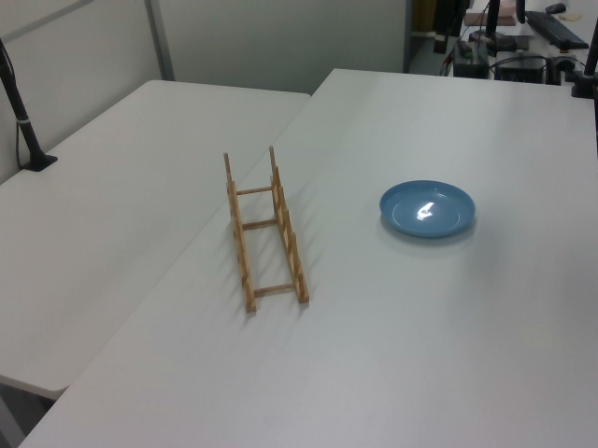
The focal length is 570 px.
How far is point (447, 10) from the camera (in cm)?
95.7
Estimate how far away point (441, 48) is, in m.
1.012
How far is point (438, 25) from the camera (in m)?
0.998
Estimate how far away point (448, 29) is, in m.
0.990
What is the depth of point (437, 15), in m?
0.968
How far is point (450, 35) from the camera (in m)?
1.092
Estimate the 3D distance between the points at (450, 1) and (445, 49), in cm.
9.2
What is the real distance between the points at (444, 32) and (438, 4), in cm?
4.7
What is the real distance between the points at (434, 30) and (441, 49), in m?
0.043
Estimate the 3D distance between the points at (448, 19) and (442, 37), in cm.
4.2
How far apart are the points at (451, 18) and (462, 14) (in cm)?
8.5
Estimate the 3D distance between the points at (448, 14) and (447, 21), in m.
0.011
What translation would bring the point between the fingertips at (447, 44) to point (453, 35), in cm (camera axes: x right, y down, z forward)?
2.0, -2.5, 2.9
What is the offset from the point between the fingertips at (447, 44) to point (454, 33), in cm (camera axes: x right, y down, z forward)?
2.1, -2.9, 2.5
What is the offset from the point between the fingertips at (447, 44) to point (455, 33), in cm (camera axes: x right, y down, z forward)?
2.2, -2.9, 2.4
